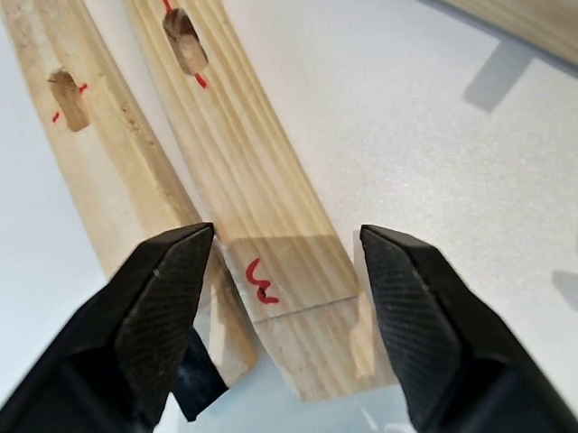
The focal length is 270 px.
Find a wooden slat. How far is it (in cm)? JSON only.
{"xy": [282, 247], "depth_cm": 9.5}
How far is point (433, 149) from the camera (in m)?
0.097
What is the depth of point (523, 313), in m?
0.086
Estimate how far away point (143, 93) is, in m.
0.133
